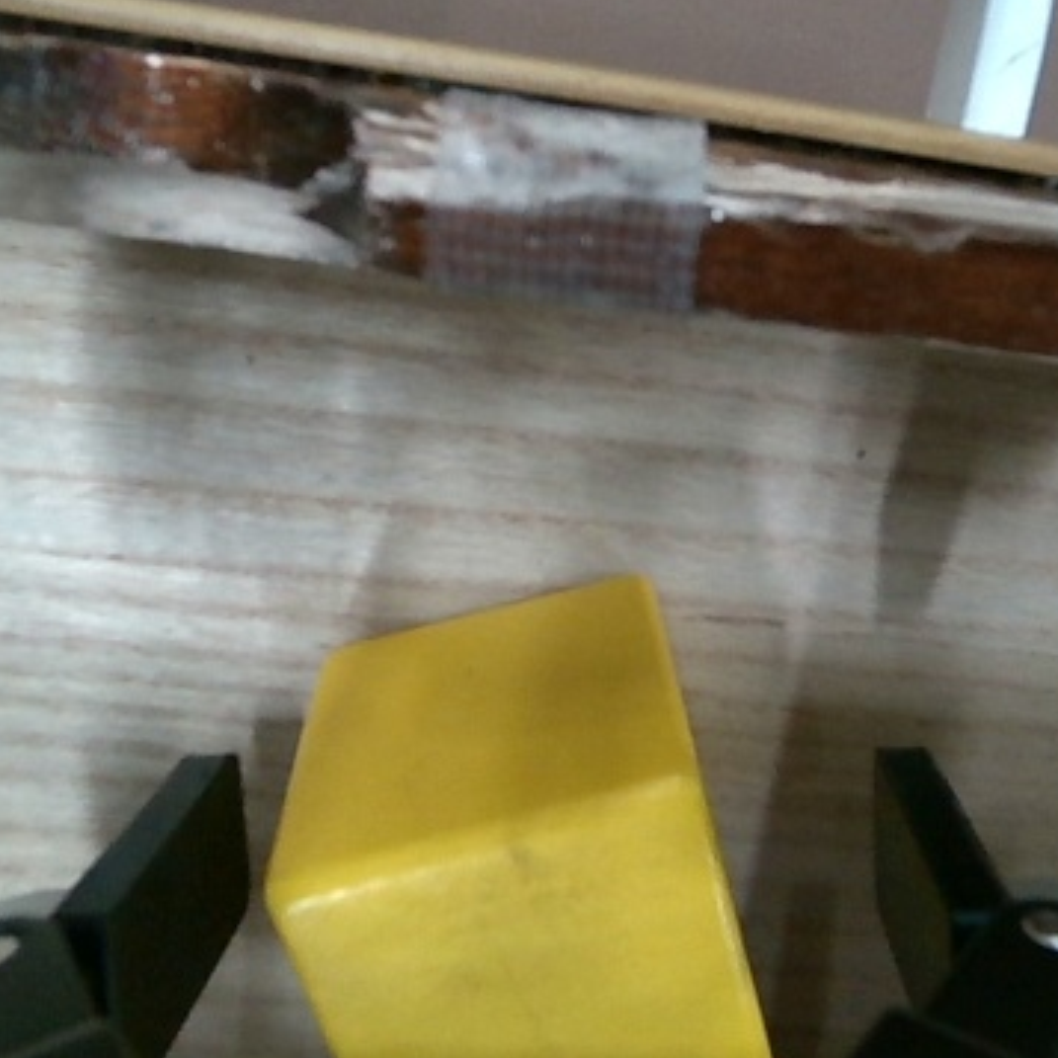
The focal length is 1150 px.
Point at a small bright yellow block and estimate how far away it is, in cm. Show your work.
Position in the image: (493, 881)
Endpoints: (276, 924), (710, 815)
Apparent size = √((710 − 276)² + (924 − 815)²) = 447 px
Actual size ≈ 4.8 cm
Distance from the camera = focal length × actual size / apparent size = 1150 × 4.8 / 447 = 12.3 cm
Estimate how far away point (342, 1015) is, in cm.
12.5
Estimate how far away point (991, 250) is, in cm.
8.7
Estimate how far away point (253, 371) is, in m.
0.152
